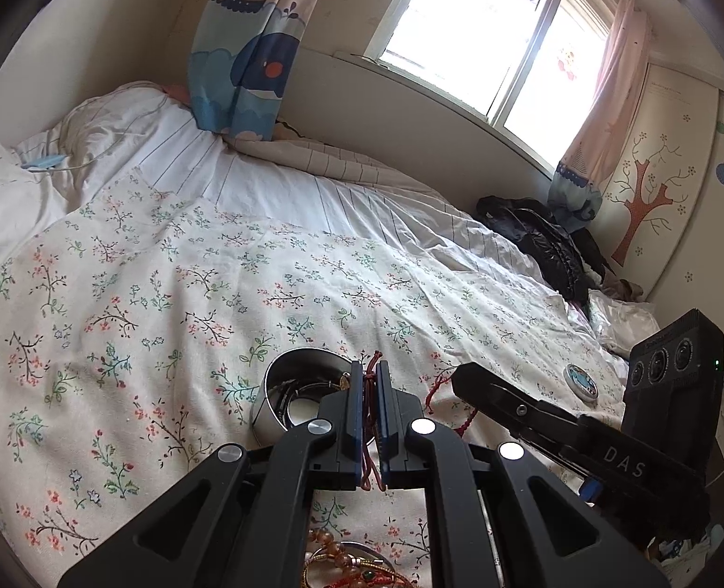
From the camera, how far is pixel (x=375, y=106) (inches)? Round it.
Close to 35 in.
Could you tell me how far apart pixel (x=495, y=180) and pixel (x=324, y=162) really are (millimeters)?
Estimated: 817 mm.
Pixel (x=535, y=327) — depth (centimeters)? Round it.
Roughly 58 cm.
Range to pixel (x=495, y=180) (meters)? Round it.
Its depth is about 1.15 m.
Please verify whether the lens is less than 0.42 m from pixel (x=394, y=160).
No.
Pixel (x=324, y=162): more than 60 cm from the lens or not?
Yes.
